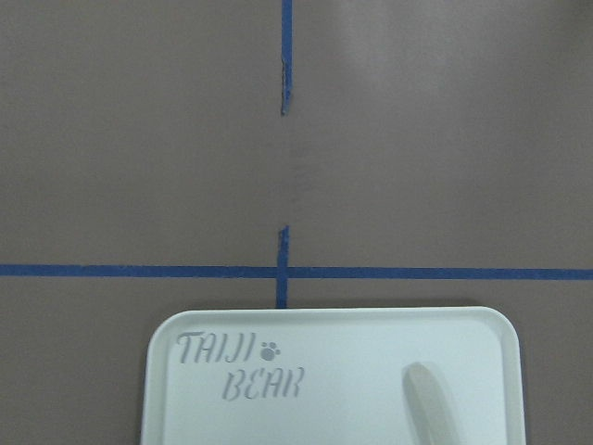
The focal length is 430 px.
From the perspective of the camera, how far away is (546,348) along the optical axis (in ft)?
1.255

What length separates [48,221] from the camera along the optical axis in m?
0.362

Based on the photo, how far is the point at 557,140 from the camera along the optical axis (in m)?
0.418

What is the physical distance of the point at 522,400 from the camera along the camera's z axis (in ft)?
1.194

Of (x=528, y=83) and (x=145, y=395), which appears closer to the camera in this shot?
(x=145, y=395)

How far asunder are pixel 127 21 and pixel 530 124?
1.297ft

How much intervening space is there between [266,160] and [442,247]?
0.177 metres

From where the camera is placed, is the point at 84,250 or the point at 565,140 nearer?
the point at 84,250

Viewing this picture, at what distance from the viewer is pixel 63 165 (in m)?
0.371

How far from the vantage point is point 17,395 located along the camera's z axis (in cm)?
33.7

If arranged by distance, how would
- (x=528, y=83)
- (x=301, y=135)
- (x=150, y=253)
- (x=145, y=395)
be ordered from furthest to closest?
(x=528, y=83), (x=301, y=135), (x=150, y=253), (x=145, y=395)

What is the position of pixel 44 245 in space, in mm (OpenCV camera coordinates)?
(-210, 17, 359)

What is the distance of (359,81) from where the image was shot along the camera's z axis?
410 mm

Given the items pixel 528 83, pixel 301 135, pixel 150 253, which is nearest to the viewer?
pixel 150 253

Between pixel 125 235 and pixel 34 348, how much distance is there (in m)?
0.113

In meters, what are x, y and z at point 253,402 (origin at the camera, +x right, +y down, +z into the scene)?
(-0.035, 0.144, 0.349)

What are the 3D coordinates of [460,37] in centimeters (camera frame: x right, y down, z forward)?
(16.3, -18.7, 42.8)

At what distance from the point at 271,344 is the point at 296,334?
2.2 cm

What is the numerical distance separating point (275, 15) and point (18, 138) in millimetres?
257

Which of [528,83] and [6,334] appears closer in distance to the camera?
[6,334]

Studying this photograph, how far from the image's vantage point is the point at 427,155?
0.403m

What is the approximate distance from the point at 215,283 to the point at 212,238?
38 mm

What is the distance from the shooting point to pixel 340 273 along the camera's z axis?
37.7cm
